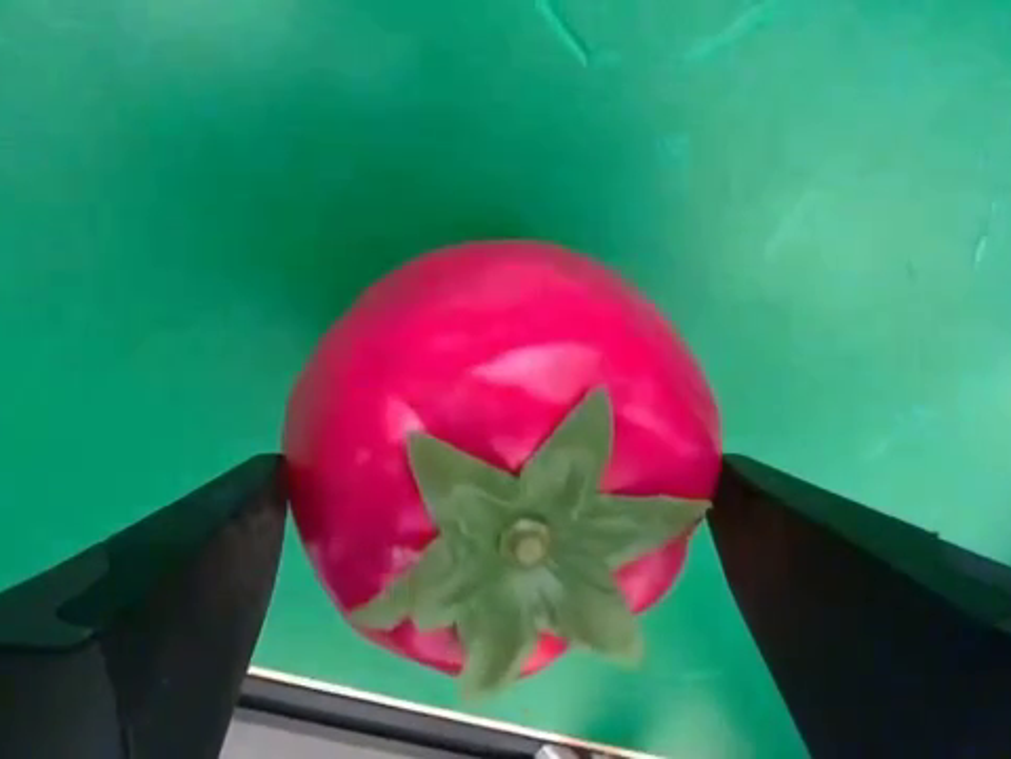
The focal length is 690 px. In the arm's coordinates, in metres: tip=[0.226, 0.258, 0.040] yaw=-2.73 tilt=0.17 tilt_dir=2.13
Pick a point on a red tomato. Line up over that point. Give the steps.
Red tomato: at (502, 424)
Spot straight below the gripper: (517, 491)
Gap right in the image ≈ -0.004 m
Gap up in the image ≈ 0.019 m
Image right, in the arm's axes = (cos(yaw), sin(yaw)) = (cos(-2.73), sin(-2.73)) = (-0.916, -0.400)
Image up, in the arm's axes = (-sin(yaw), cos(yaw)) = (0.400, -0.916)
Move = gap right * image right + gap up * image up = -0.004 * (-0.916, -0.400) + 0.019 * (0.400, -0.916) = (0.011, -0.016) m
Target = tip + move = (0.226, 0.258) + (0.011, -0.016) = (0.237, 0.242) m
Length of the move = sqrt(0.011^2 + (-0.016)^2) = 0.019 m
Lined up to begin with (within 0.02 m)? 0.019 < 0.02, so yes
